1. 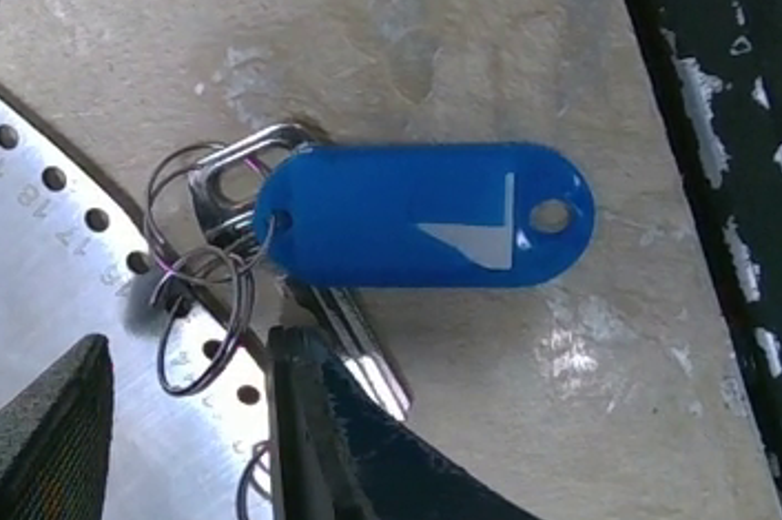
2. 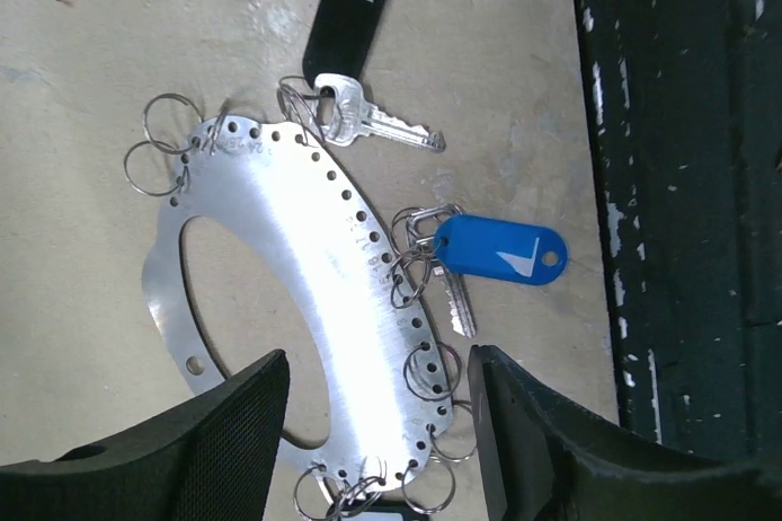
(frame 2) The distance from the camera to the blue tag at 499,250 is 18 centimeters.
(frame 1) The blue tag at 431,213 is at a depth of 14 centimeters.
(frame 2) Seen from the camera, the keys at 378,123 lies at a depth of 18 centimeters.
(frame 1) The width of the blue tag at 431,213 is 2 centimeters.
